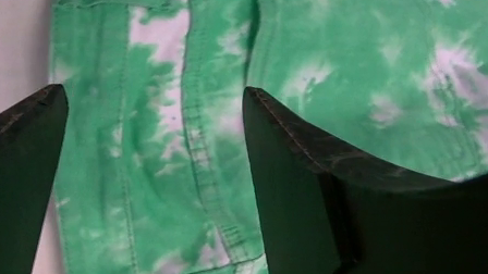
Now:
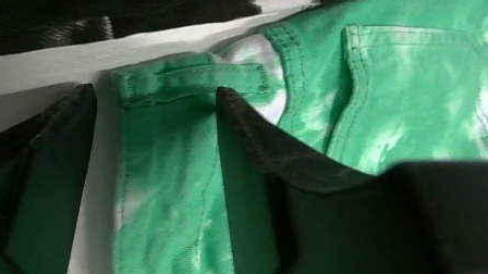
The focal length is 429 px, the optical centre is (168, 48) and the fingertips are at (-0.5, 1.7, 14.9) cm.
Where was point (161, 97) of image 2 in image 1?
[82, 3]
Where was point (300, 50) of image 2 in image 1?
out of view
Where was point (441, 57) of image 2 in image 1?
[369, 5]
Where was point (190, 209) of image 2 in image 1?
[107, 90]
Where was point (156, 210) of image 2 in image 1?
[79, 86]
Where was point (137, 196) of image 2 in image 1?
[64, 71]
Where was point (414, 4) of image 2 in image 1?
out of view
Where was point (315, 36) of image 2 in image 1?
out of view
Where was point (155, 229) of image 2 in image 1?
[80, 100]
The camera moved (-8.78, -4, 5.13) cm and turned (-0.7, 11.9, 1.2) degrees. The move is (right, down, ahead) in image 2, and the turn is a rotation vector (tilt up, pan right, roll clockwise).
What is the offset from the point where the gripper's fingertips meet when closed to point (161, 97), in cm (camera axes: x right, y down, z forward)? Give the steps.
Match in image 1: (82, 3)
Lens distortion: small
Corrected for the turn = (82, 3) rotated by (0.7, -11.9, -1.2) degrees = (-17, -3)
Parallax in x = -17 - 161 = -178 px
Pixels from centre = -17 - 168 = -185 px
Depth = (focal length * move right - pixels from centre * move ahead) / parallax = (429 * (-8.78) - (-185) * 5.13) / (-178) = (-3766.62 - (-949.05)) / (-178) = -2817.57 / (-178) = 15.8 cm
Right of the camera = (x - centre x) * depth / focal length = (161 - 168) * 15.8 / 429 = -0.3 cm
Down from the camera = (y - centre y) * depth / focal length = (97 - 48) * 15.8 / 429 = 1.8 cm
Offset = (right, down, depth) - fingertips = (-0.3, 1.8, 15.8) - (-0.5, 1.7, 14.9) = (0.2, 0.1, 0.9) cm
Between the fingers? yes
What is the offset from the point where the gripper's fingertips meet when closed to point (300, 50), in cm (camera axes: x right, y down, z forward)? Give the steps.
Match in image 1: out of view, so can't triangulate
Depth ≈ 18.4 cm
Right of the camera = (x - centre x) * depth / focal length = (300 - 168) * 18.4 / 429 = 5.7 cm
Down from the camera = (y - centre y) * depth / focal length = (50 - 48) * 18.4 / 429 = 0.1 cm
Offset = (right, down, depth) - fingertips = (5.7, 0.1, 18.4) - (-0.5, 1.7, 14.9) = (6.2, -1.6, 3.5) cm
Between the fingers? no
